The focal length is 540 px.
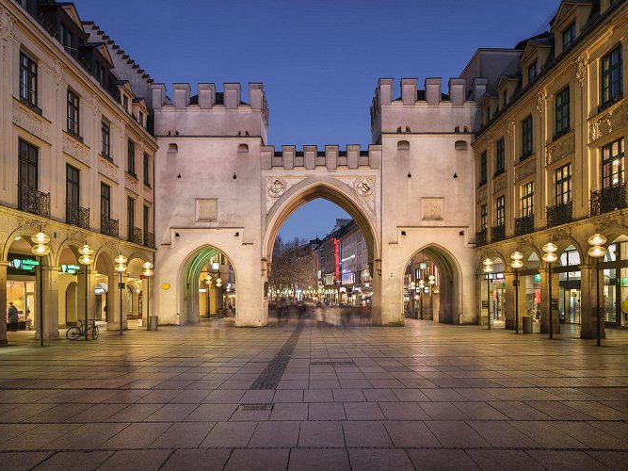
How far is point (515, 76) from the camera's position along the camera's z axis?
102 feet

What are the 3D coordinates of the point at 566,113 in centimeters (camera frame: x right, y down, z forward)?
(1160, -561, 2480)

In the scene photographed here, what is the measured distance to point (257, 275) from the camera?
115 feet

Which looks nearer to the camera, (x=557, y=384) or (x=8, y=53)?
(x=557, y=384)

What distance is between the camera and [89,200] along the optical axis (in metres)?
26.7

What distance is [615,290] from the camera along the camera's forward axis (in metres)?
29.2

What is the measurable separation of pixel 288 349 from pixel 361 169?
18298 millimetres

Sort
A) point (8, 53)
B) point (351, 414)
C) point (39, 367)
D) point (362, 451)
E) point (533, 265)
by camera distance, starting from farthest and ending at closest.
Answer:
point (533, 265) > point (8, 53) > point (39, 367) > point (351, 414) > point (362, 451)

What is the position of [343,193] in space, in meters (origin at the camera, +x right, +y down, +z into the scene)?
(1.92, -2.75, 35.58)

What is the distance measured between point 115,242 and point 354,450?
25.2 meters

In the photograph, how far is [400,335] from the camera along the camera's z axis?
2619 cm

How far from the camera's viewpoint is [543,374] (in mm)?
12973

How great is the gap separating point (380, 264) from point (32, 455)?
29132 mm

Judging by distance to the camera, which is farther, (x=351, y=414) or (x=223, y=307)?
(x=223, y=307)

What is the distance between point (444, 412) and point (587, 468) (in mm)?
2987

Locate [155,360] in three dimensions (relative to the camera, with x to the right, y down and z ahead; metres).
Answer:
(-4.75, 3.74, 16.29)

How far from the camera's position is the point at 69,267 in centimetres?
2782

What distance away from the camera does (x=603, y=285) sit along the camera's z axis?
1043 inches

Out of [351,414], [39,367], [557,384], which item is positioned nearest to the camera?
[351,414]

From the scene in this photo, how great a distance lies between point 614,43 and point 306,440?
806 inches

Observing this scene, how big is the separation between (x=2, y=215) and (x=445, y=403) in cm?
1685

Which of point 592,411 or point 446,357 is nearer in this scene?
point 592,411

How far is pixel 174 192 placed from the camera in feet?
117
